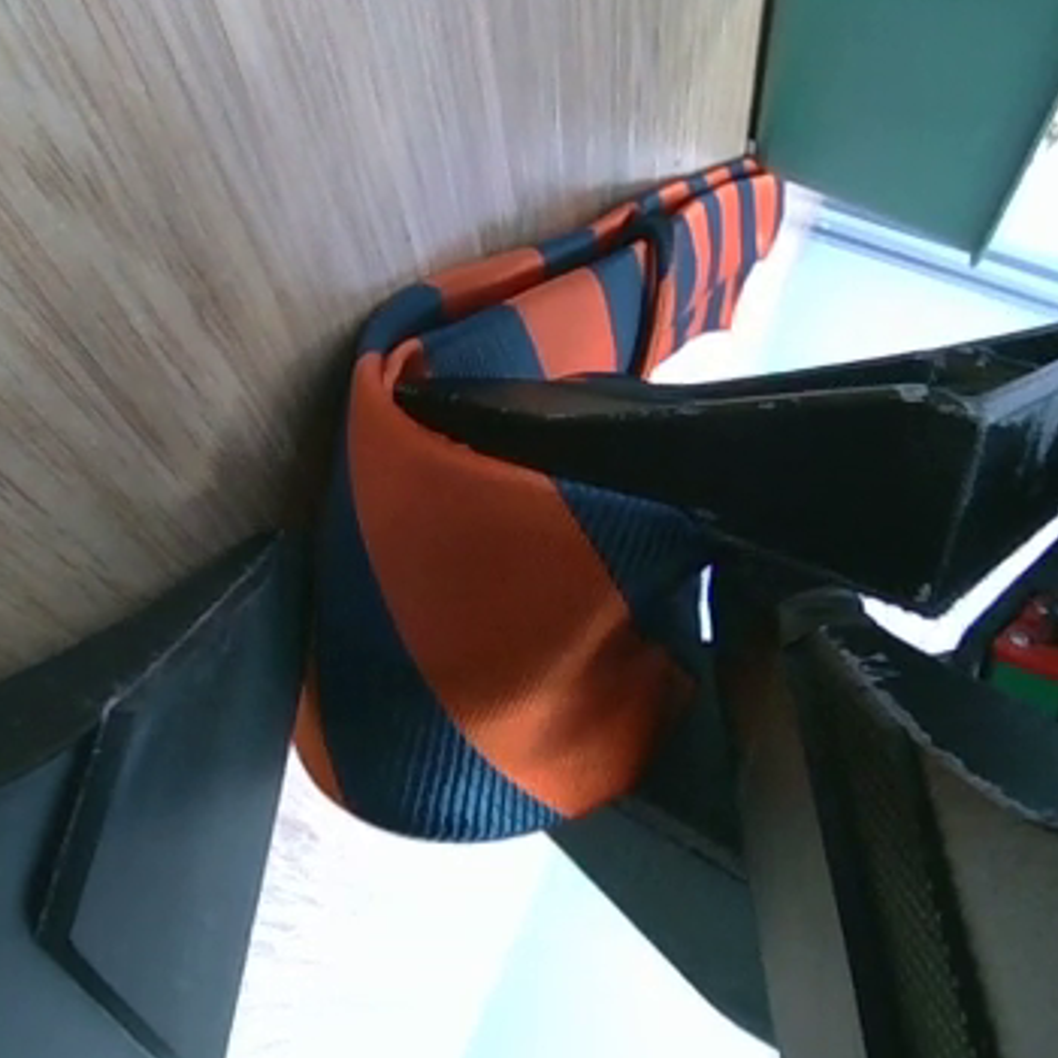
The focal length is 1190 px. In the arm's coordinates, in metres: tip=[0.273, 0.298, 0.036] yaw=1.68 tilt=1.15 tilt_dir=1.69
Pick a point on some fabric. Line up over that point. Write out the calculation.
Fabric: pixel (497, 681)
Going straight down, the gripper lands at: (320, 482)
Gap right in the picture: about -0.021 m, after correcting for the viewing angle (in raw pixels, the point is right of the landing spot)
Gap up in the picture: about 0.010 m, after correcting for the viewing angle (in raw pixels, the point is below the landing spot)
Picture right, in the arm's axes = (cos(yaw), sin(yaw)) = (cos(1.68), sin(1.68)) = (-0.109, 0.994)
Picture up, in the arm's axes = (-sin(yaw), cos(yaw)) = (-0.994, -0.109)
Move = gap right * picture right + gap up * picture up = -0.021 * (-0.109, 0.994) + 0.010 * (-0.994, -0.109) = (-0.008, -0.022) m
Goal = tip + move = (0.273, 0.298) + (-0.008, -0.022) = (0.265, 0.276) m
Distance to move = sqrt((-0.008)^2 + (-0.022)^2) = 0.023 m
Lined up before the move (within 0.02 m)? 0.023 >= 0.02, so no
